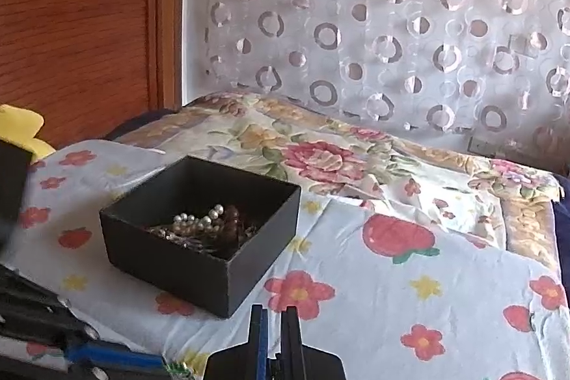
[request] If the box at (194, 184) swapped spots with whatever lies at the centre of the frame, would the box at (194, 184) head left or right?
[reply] right
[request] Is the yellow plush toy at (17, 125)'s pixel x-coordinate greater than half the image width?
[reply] no
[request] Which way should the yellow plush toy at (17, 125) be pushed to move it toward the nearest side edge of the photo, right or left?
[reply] left
